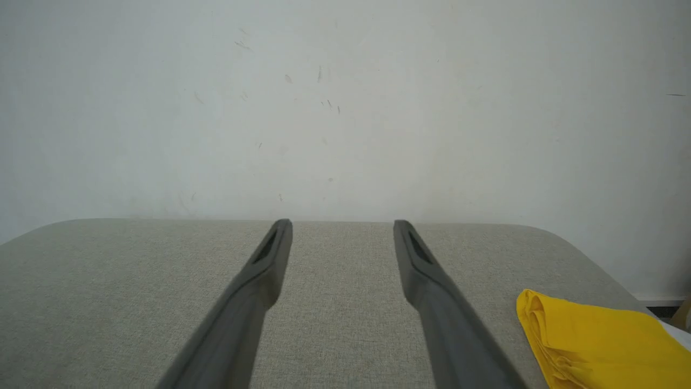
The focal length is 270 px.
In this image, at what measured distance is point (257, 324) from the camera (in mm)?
73

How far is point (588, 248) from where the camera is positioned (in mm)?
600

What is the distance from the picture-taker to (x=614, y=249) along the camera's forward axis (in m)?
0.595

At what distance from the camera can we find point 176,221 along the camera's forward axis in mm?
535

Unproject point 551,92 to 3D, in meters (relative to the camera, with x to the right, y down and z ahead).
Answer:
(0.386, -0.230, 0.490)

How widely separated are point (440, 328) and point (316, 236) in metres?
0.380

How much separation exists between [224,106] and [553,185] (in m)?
0.719

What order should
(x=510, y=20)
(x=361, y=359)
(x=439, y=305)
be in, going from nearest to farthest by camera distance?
(x=439, y=305) < (x=361, y=359) < (x=510, y=20)

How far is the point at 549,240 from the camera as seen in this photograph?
43.6 centimetres

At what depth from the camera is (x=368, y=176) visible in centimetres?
59.3

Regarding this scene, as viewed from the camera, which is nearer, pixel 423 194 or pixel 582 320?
pixel 582 320

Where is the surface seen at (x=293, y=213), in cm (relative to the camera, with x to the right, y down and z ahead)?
(-12.9, -0.4, 64.9)

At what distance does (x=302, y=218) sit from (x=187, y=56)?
415mm

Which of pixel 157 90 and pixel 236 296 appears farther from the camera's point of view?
pixel 157 90

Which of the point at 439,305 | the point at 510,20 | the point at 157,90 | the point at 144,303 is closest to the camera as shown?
the point at 439,305

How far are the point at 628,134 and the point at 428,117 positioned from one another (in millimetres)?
395

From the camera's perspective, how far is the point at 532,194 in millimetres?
567

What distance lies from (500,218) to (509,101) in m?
0.246

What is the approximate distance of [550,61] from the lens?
472 mm

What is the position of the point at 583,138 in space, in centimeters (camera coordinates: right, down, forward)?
(47.1, -15.1, 51.4)

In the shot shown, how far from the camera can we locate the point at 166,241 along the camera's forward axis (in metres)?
0.442

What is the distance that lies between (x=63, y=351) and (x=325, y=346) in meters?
0.257

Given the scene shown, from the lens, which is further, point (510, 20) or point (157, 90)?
point (157, 90)
